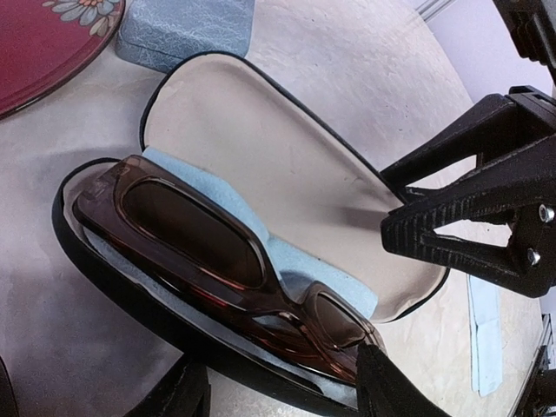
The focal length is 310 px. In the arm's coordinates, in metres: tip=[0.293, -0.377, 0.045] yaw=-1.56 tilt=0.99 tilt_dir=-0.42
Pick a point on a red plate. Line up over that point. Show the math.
Red plate: at (53, 38)
Going straight down, the gripper lands at: (282, 361)
Error right in the picture ≈ -0.118 m
Error up in the picture ≈ 0.134 m
Picture right, in the arm's axes = (cos(yaw), sin(yaw)) = (cos(-1.56), sin(-1.56)) = (0.011, -1.000)
Picture up, in the arm's axes = (-sin(yaw), cos(yaw)) = (1.000, 0.011)
Move = error right × picture right + error up × picture up = -0.118 × (0.011, -1.000) + 0.134 × (1.000, 0.011) = (0.133, 0.119) m
Goal = tip + move = (0.293, -0.377) + (0.133, 0.119) = (0.426, -0.258) m
Length of the move = √(0.133² + 0.119²) = 0.178 m
Lined up already (within 0.02 m)? 0.178 ≥ 0.02, so no
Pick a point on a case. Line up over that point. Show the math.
Case: at (162, 32)
Going straight down, the gripper lands at: (282, 361)
Error right in the picture ≈ -0.060 m
Error up in the picture ≈ 0.134 m
Picture right, in the arm's axes = (cos(yaw), sin(yaw)) = (cos(-1.56), sin(-1.56)) = (0.011, -1.000)
Picture up, in the arm's axes = (-sin(yaw), cos(yaw)) = (1.000, 0.011)
Move = error right × picture right + error up × picture up = -0.060 × (0.011, -1.000) + 0.134 × (1.000, 0.011) = (0.133, 0.061) m
Goal = tip + move = (0.293, -0.377) + (0.133, 0.061) = (0.426, -0.316) m
Length of the move = √(0.133² + 0.061²) = 0.146 m
Lined up already (within 0.02 m)? 0.146 ≥ 0.02, so no
